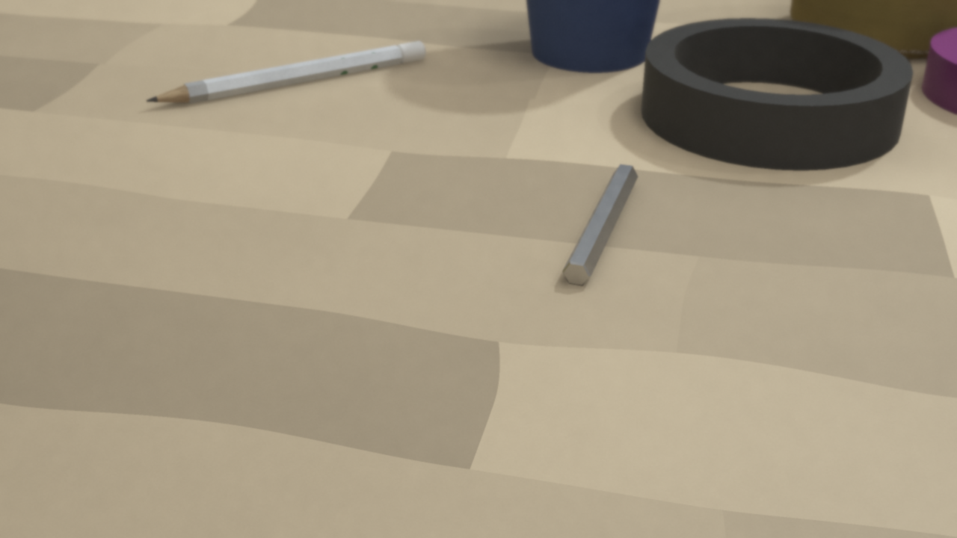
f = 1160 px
| distance from camera to the pencil seen at x=292, y=73 (millimeters) | 469 |
| pixel x=845, y=90 camera distance (millimeters) | 459 |
| pixel x=650, y=359 range from camera (millimeters) | 302 |
| 3D distance between the pencil seen at x=292, y=73 and pixel x=806, y=58 (millimeters) | 207 |
| pixel x=371, y=60 farther than pixel x=927, y=504 by (millimeters) | 231 |
| nearest pick (pixel x=358, y=329, pixel x=806, y=58) | pixel x=358, y=329 |
